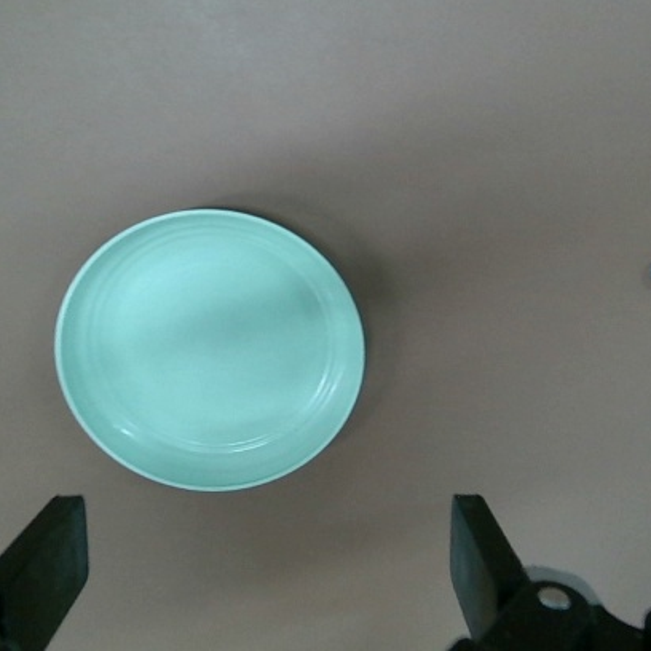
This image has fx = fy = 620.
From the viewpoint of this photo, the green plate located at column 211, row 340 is 0.420m away.
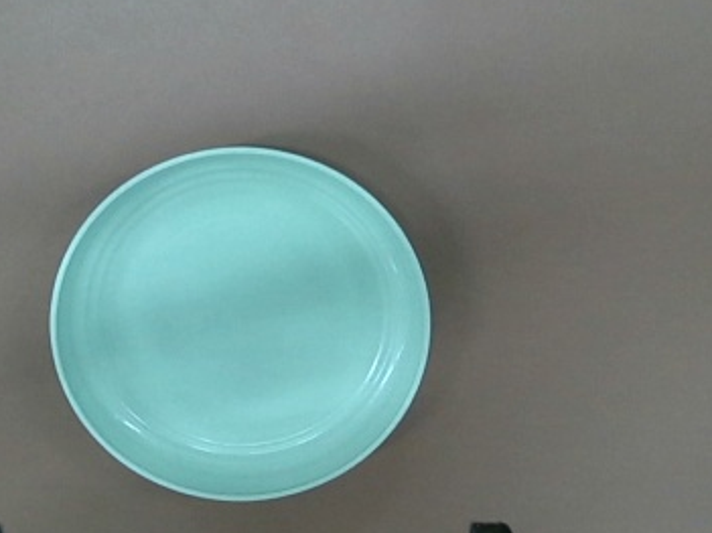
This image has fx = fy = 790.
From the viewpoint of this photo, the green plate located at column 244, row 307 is 0.430m away.
